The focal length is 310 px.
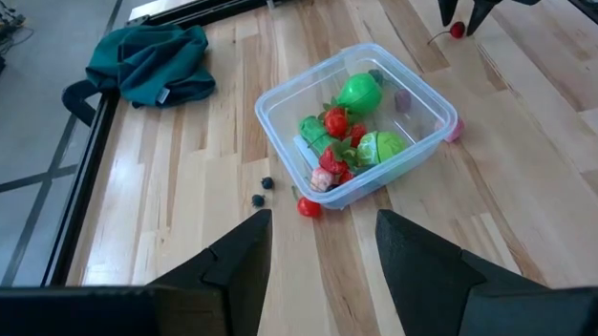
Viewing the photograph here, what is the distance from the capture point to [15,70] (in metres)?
2.600

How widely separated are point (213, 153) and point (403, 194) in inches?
10.14

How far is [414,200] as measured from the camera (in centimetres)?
32.3

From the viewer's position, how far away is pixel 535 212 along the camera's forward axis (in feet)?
0.941

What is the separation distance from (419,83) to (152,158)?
375 mm

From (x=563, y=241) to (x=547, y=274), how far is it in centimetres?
3.5

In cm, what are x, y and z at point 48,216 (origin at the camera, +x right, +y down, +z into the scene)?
(-132.9, 25.6, 163.1)

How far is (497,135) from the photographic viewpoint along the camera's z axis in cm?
33.7

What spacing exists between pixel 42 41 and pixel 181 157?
333.3cm

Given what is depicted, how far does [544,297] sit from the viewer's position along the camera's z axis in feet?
0.140

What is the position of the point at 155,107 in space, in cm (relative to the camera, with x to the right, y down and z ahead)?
(-24.1, -10.1, 51.9)

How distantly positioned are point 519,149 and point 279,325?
30.6 cm

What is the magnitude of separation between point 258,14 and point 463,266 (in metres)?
0.622

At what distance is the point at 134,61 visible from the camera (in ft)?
1.665

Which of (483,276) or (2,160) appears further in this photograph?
(2,160)

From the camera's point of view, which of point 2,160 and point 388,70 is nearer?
point 388,70

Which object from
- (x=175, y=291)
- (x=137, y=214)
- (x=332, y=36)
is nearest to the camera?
(x=175, y=291)

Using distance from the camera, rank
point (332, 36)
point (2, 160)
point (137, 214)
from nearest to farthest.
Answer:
point (137, 214)
point (332, 36)
point (2, 160)

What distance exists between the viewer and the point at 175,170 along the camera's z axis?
1.422ft

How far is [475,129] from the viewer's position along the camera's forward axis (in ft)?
1.140

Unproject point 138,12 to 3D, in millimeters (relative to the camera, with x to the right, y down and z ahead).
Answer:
(-364, -351, 701)

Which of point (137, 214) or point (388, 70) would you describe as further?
point (137, 214)

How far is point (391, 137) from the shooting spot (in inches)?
12.82
